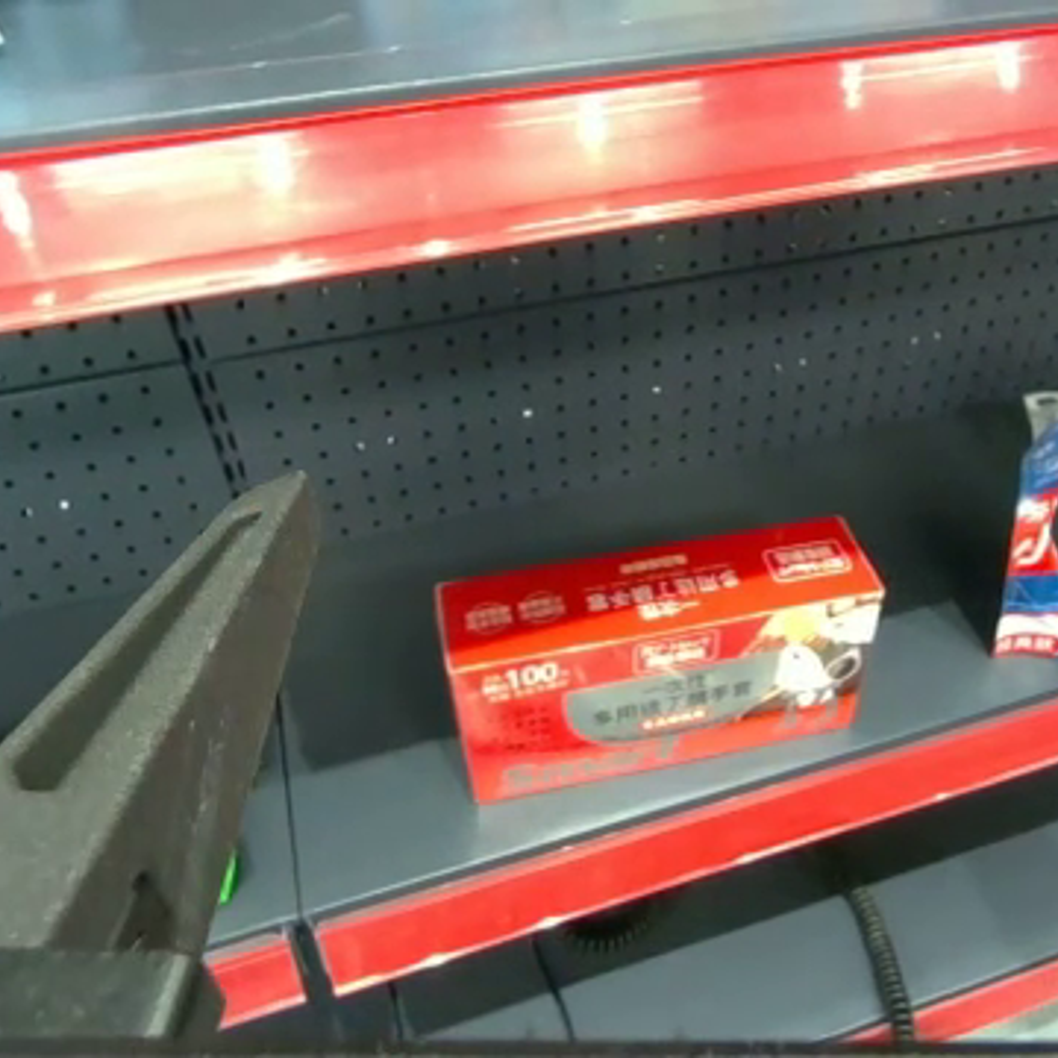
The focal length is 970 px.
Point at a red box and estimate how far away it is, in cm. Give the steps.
Location: (665, 653)
Edge pixels: (451, 696), (879, 616)
Span in pixels = sqrt((879 - 451)^2 + (696 - 616)^2) = 435 px
Physical span ≈ 23.7 cm
Depth = focal length * physical span / span in pixels = 970 * 23.7 / 435 = 52.8 cm
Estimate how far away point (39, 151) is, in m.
0.23
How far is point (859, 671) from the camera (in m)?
0.57
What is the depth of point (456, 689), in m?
0.50
